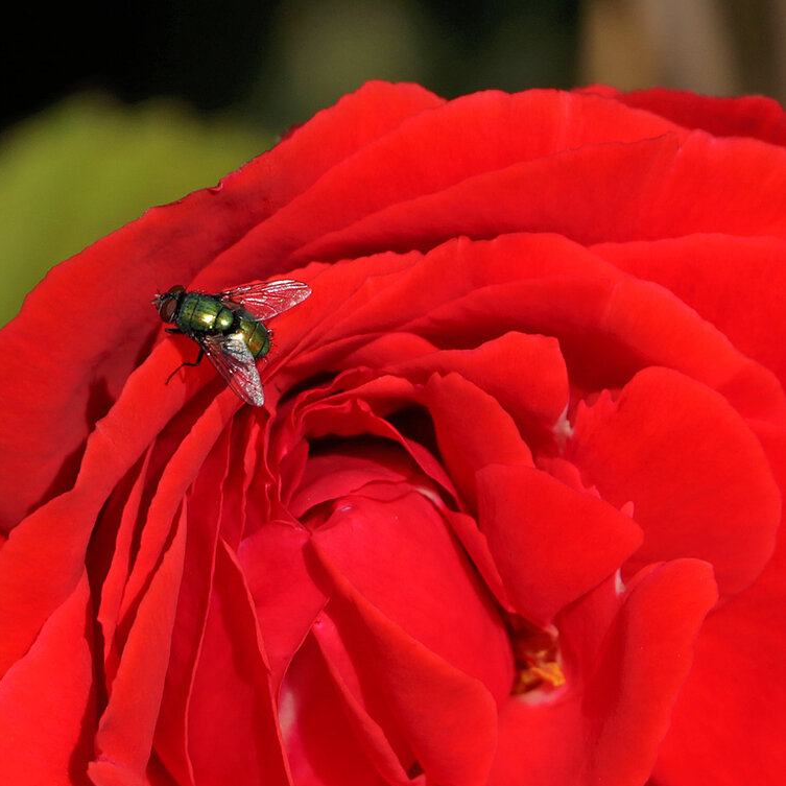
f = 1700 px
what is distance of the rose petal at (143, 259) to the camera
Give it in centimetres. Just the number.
12.0
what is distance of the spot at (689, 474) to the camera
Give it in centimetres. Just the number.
12.7
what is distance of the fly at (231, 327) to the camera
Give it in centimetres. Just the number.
13.2
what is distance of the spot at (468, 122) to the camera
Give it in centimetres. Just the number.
12.4
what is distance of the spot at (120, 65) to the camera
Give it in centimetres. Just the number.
19.0
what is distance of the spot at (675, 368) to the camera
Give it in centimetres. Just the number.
12.5
